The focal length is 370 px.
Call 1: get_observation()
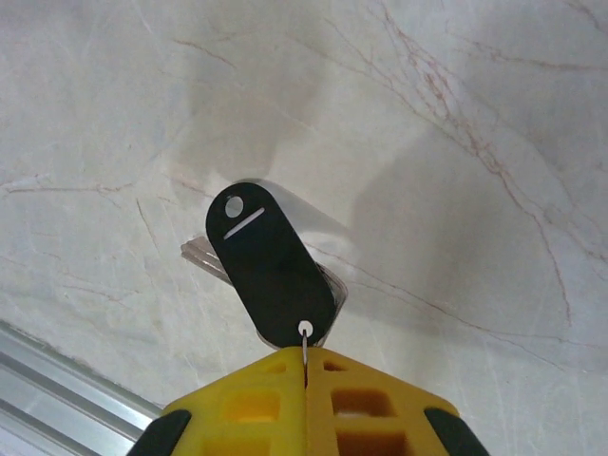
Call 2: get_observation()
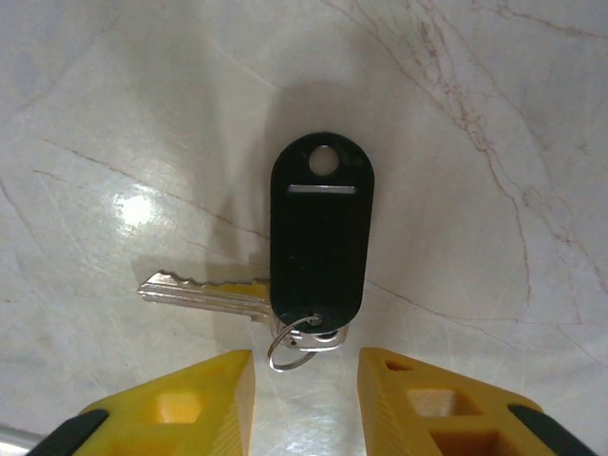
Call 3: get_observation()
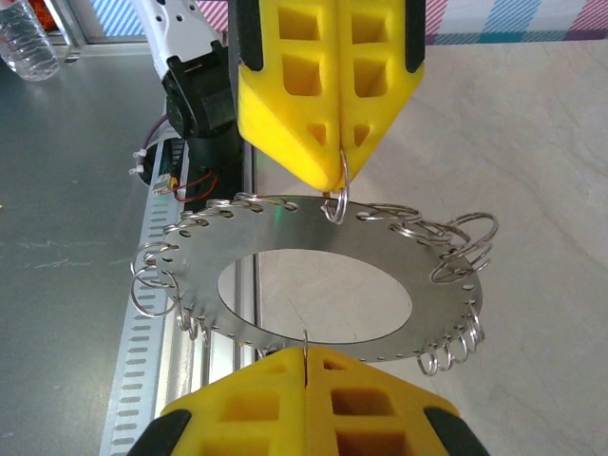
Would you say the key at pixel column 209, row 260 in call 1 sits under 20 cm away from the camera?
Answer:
yes
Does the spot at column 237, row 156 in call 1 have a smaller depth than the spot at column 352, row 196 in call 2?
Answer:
no
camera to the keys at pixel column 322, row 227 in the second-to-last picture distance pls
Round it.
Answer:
around 8 cm
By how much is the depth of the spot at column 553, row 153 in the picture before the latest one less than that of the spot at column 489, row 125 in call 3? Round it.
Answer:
47 cm
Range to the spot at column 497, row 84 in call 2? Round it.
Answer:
around 7 cm
